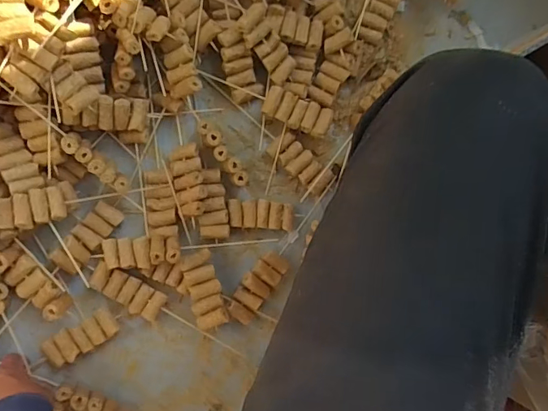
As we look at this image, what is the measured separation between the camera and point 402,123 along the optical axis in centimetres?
27.9

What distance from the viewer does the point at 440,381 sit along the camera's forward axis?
0.256 meters

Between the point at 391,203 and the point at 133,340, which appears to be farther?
the point at 133,340

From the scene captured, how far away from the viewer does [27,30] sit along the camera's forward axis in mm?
463

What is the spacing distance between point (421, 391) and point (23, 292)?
47.6cm

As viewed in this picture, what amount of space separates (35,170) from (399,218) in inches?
18.19

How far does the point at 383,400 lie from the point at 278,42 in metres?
0.464

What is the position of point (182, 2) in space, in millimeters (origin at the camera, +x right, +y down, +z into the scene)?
(-111, -245, 574)

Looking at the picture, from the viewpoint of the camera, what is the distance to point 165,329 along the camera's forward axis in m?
0.625

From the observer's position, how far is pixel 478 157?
0.267 meters

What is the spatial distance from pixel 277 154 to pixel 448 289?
1.282ft

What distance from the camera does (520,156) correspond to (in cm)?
26.7

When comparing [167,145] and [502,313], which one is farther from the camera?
[167,145]

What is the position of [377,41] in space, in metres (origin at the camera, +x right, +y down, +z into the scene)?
(0.138, -0.218, 0.636)

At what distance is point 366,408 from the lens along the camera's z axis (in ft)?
0.807

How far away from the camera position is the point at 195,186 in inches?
23.30

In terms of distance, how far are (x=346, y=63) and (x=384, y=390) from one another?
18.59 inches

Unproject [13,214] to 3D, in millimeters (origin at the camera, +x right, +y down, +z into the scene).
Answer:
(-294, 10, 533)

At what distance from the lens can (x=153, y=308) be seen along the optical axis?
0.606 metres

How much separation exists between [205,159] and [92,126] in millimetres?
143
